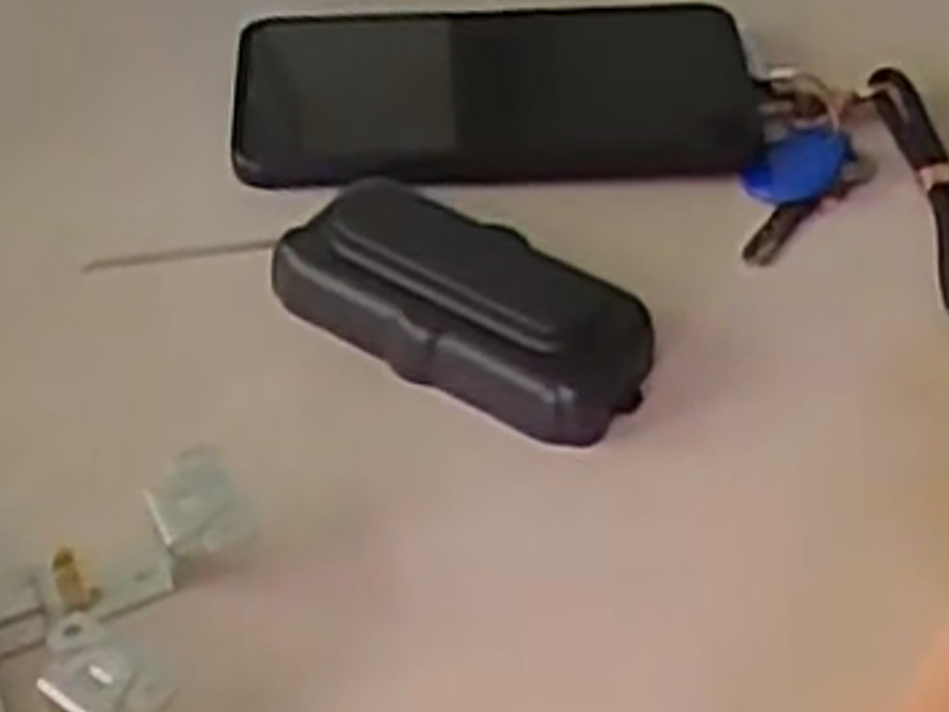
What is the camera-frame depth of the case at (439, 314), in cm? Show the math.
Edges: (285, 232), (643, 398)
Actual size across the view ≈ 11.0 cm
Size in pixels = √((643 − 285)² + (398 − 232)²) = 395 px
Focal length ≈ 1690 px
Depth = focal length × actual size / size in pixels = 1690 × 11.0 / 395 = 47.1 cm
